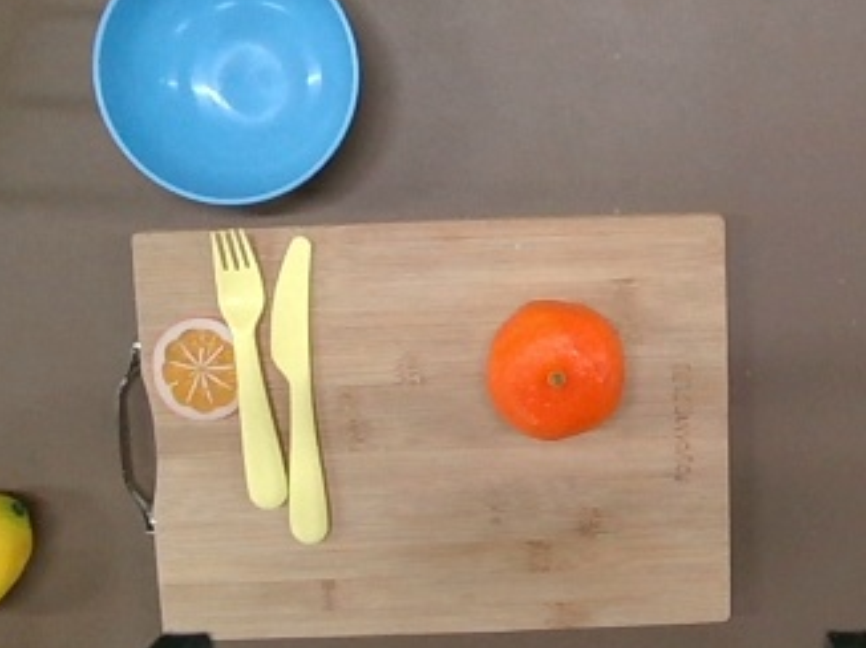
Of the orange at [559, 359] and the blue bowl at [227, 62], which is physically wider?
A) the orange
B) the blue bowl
B) the blue bowl
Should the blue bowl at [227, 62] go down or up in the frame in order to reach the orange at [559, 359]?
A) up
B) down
B) down
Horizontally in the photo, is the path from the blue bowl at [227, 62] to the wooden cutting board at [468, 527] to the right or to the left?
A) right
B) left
A) right
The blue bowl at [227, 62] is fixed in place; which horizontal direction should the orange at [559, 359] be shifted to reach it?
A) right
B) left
B) left
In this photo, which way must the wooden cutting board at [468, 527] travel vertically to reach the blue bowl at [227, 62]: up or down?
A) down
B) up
B) up
